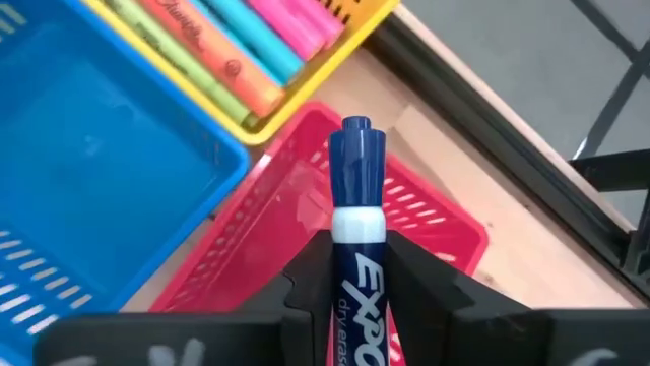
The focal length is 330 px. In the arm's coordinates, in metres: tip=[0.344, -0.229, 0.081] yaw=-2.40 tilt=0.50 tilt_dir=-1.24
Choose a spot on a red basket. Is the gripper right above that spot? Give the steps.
Red basket: at (427, 220)
Spot straight below the gripper: (358, 240)
Offset right in the image ≈ 0.059 m
Offset up in the image ≈ 0.005 m
Image right, in the arm's axes = (cos(yaw), sin(yaw)) = (cos(-2.40), sin(-2.40)) = (-0.737, -0.675)
Image up, in the arm's axes = (-sin(yaw), cos(yaw)) = (0.675, -0.737)
Move = offset right × image right + offset up × image up = 0.059 × (-0.737, -0.675) + 0.005 × (0.675, -0.737) = (-0.040, -0.044) m
New position = tip + move = (0.344, -0.229) + (-0.040, -0.044) = (0.304, -0.273) m
Length of the move = √((-0.040)² + (-0.044)²) = 0.059 m
Lined up (within 0.02 m)? 0.059 ≥ 0.02, so no
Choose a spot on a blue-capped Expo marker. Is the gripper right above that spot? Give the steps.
Blue-capped Expo marker: at (354, 193)
Spot straight below the gripper: (358, 240)
Offset right in the image ≈ -0.006 m
Offset up in the image ≈ 0.014 m
Image right, in the arm's axes = (cos(yaw), sin(yaw)) = (cos(-2.40), sin(-2.40)) = (-0.737, -0.675)
Image up, in the arm's axes = (-sin(yaw), cos(yaw)) = (0.675, -0.737)
Move = offset right × image right + offset up × image up = -0.006 × (-0.737, -0.675) + 0.014 × (0.675, -0.737) = (0.014, -0.006) m
New position = tip + move = (0.344, -0.229) + (0.014, -0.006) = (0.358, -0.235) m
Length of the move = √(0.014² + (-0.006)²) = 0.015 m
Lined up (within 0.02 m)? 0.015 < 0.02, so yes
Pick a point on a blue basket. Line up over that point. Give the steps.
Blue basket: at (91, 174)
Spot straight below the gripper: (358, 240)
Offset right in the image ≈ -0.121 m
Offset up in the image ≈ 0.029 m
Image right, in the arm's axes = (cos(yaw), sin(yaw)) = (cos(-2.40), sin(-2.40)) = (-0.737, -0.675)
Image up, in the arm's axes = (-sin(yaw), cos(yaw)) = (0.675, -0.737)
Move = offset right × image right + offset up × image up = -0.121 × (-0.737, -0.675) + 0.029 × (0.675, -0.737) = (0.109, 0.060) m
New position = tip + move = (0.344, -0.229) + (0.109, 0.060) = (0.453, -0.169) m
Length of the move = √(0.109² + 0.060²) = 0.124 m
Lined up before the move (within 0.02 m)? 0.124 ≥ 0.02, so no
